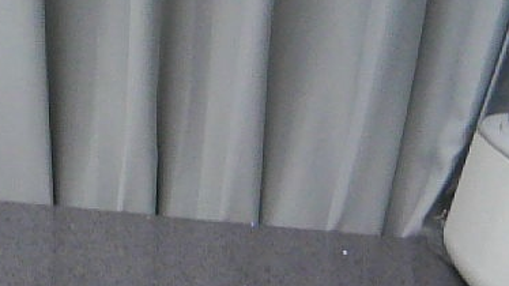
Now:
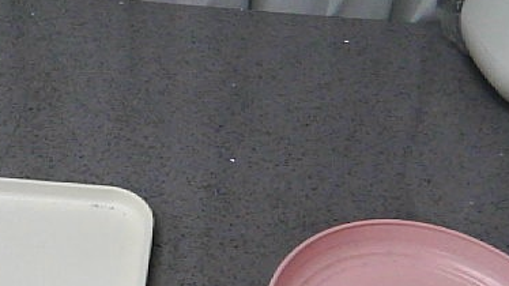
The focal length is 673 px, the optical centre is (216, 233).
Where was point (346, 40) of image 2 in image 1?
[344, 251]
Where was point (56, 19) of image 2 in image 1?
[92, 231]
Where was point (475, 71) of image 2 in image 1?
[461, 281]
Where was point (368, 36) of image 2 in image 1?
[364, 248]
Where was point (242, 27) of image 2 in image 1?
[253, 239]
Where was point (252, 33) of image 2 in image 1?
[261, 244]
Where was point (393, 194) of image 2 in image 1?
out of view
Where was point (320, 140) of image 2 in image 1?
out of view
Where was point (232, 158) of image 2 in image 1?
out of view
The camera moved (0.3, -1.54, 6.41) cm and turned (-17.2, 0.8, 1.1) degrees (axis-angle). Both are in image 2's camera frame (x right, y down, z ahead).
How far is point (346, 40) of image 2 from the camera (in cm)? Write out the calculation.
In image 1: (344, 251)
Lens distortion: small
Corrected for the turn = (344, 251) rotated by (17.2, -0.8, -1.1) degrees = (337, 42)
Shift in x = 337 − 346 = -9 px, too small to triangulate
Depth ≈ 70.3 cm
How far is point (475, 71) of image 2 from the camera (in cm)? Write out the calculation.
In image 1: (461, 281)
Lens distortion: small
Corrected for the turn = (461, 281) rotated by (17.2, -0.8, -1.1) degrees = (455, 72)
Shift in x = 455 − 475 = -20 px
Pixels from centre = 455 − 216 = 239 px
Depth = (focal length × move right − pixels from centre × move ahead) / shift = (673 × 0.3 − 239 × 6.41) / (-20) = (201.9 − 1531.99) / (-20) = -1330.09 / (-20) = 66.5 cm
